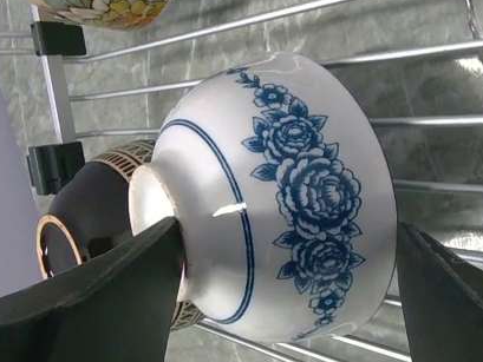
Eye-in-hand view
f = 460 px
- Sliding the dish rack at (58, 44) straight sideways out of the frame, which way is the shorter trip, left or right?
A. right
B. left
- B
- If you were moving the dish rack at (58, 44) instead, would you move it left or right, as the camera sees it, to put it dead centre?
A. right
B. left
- A
